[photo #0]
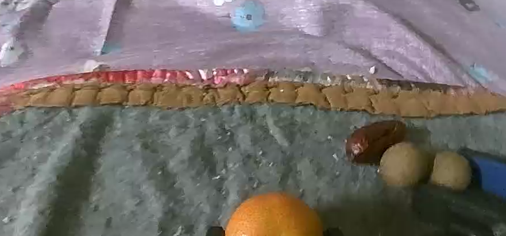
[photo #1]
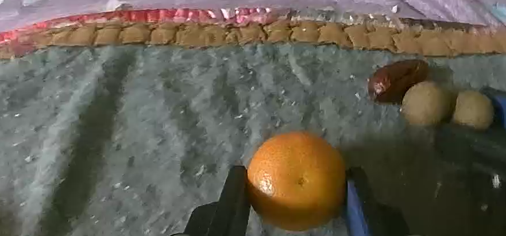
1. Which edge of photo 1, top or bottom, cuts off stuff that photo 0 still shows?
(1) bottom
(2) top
2
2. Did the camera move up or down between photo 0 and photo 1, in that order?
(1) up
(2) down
2
